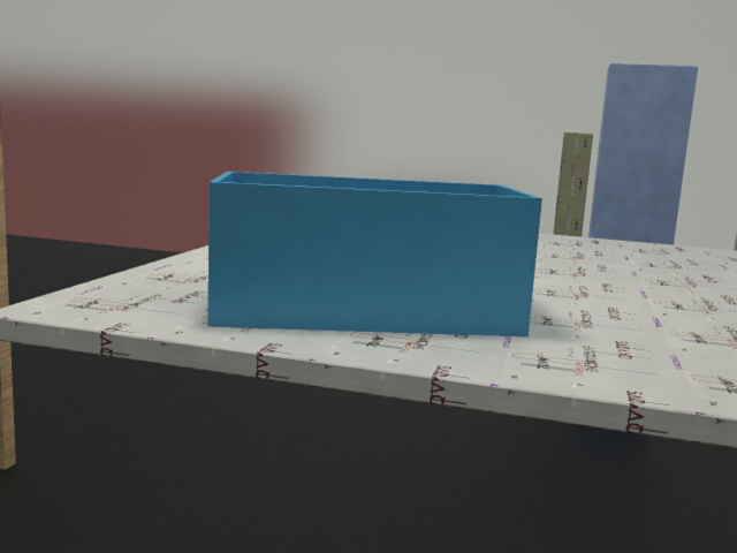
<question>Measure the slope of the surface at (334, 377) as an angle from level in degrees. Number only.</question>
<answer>90</answer>
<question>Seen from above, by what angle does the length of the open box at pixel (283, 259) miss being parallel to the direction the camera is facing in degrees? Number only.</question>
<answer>85</answer>
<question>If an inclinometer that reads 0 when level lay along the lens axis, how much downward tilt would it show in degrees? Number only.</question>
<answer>11</answer>
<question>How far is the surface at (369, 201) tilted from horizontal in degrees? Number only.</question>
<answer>90</answer>
